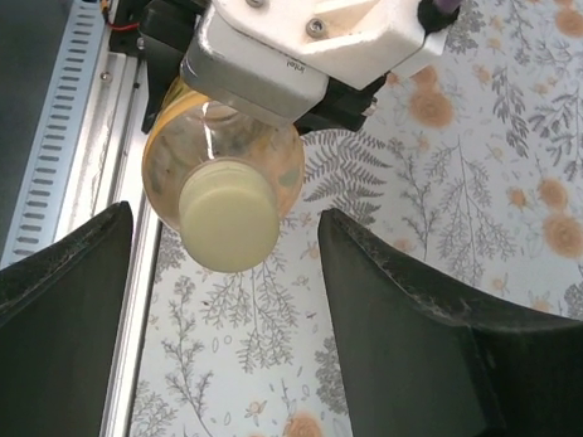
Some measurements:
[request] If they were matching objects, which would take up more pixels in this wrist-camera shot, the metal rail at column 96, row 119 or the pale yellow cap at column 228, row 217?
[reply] the pale yellow cap
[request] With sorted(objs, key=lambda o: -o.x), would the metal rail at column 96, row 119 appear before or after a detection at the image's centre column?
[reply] after
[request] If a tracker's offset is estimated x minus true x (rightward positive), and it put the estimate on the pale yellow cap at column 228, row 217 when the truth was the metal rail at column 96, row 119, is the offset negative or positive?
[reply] positive
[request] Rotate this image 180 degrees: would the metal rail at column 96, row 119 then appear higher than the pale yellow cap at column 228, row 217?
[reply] no
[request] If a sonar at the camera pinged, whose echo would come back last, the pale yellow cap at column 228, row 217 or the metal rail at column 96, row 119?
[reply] the metal rail
